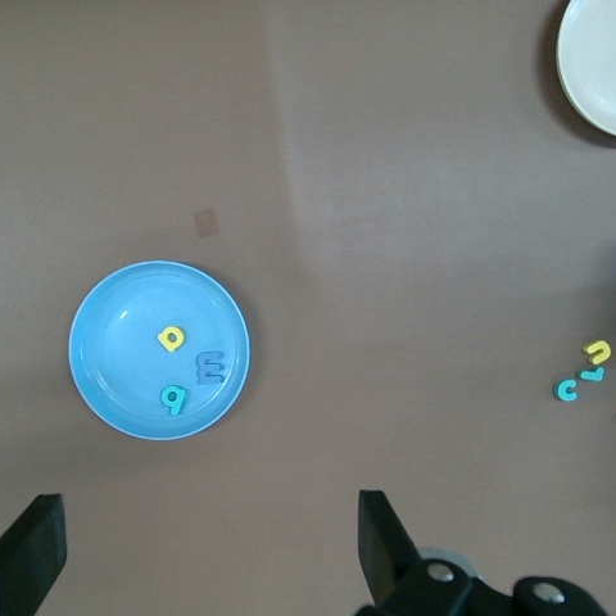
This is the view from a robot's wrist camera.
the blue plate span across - 198mm
